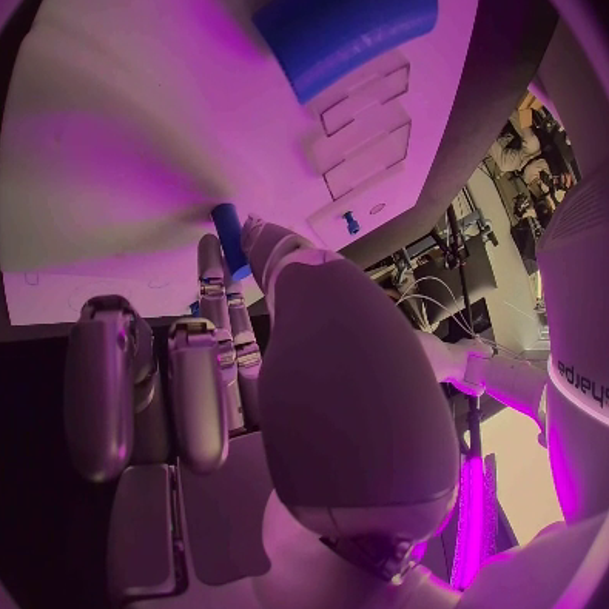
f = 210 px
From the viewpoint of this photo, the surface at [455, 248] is 74.4 centimetres away.
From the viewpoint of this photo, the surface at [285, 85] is 7.9 centimetres away.
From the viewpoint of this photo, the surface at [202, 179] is 10.5 centimetres away.
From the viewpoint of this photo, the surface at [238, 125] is 8.7 centimetres away.
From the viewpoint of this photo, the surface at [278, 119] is 9.5 centimetres away.
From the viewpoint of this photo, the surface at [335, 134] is 10.6 centimetres away.
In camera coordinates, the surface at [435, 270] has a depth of 138.1 centimetres.
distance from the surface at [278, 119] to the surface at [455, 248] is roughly 92.6 centimetres
